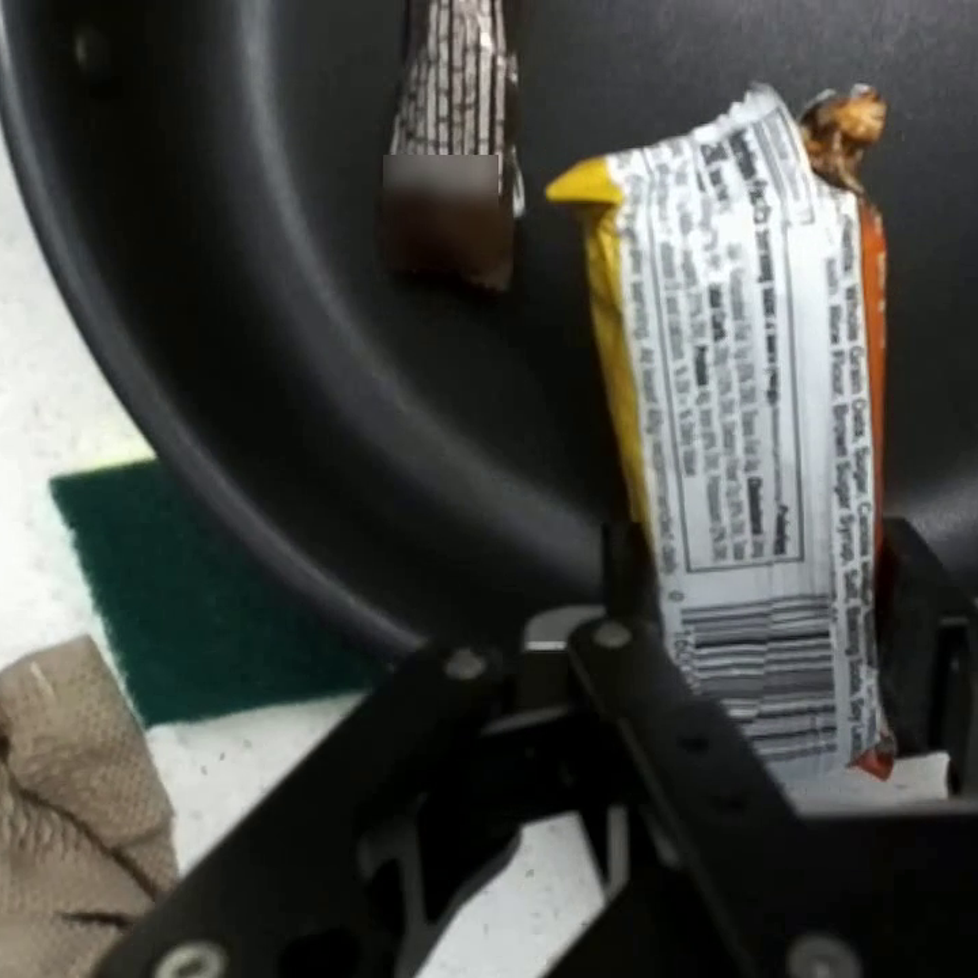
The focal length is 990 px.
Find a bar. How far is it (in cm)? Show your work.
Pixel: (738, 366)
Edge pixels: (625, 474), (878, 408)
Apparent span = sqrt((878 - 625)^2 + (474 - 408)^2) = 261 px
True span ≈ 4.0 cm
Distance from the camera = focal length * true span / apparent span = 990 * 4.0 / 261 = 15.2 cm
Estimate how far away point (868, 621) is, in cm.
16.1
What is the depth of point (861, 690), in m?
0.164
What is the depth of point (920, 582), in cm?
14.4
